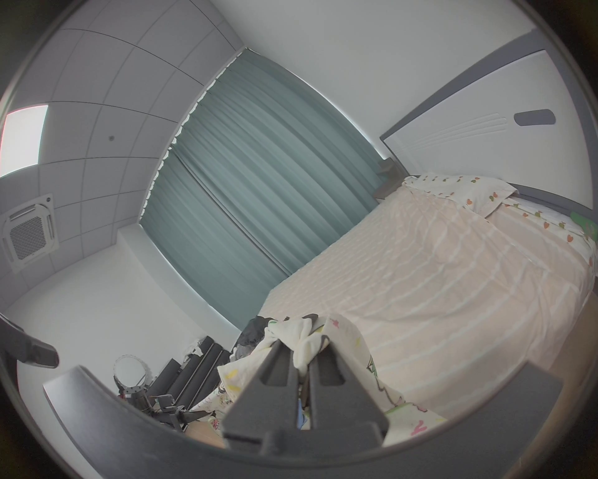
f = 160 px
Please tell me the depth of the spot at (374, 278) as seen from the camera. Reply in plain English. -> Roughly 27.2 inches.
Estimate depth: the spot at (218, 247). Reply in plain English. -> Close to 83.3 inches.
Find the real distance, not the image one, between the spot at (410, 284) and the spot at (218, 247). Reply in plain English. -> That's roughly 87.7 inches.
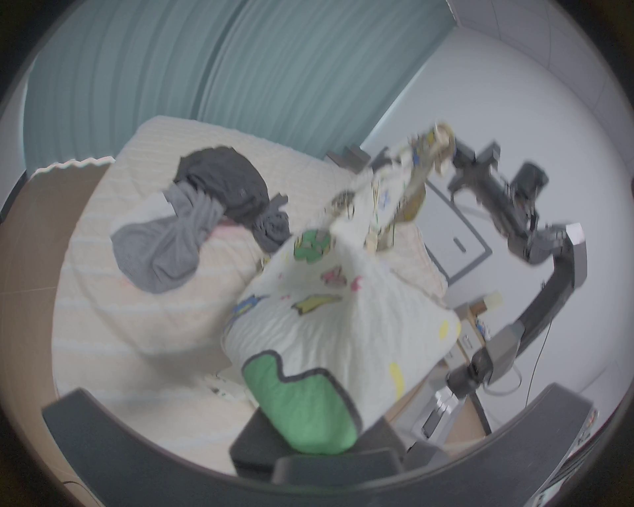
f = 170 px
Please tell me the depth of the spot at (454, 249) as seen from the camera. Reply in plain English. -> Roughly 47.7 inches.
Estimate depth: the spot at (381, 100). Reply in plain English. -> Close to 54.9 inches.
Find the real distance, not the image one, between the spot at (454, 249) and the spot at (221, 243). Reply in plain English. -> That's roughly 64.2 inches.
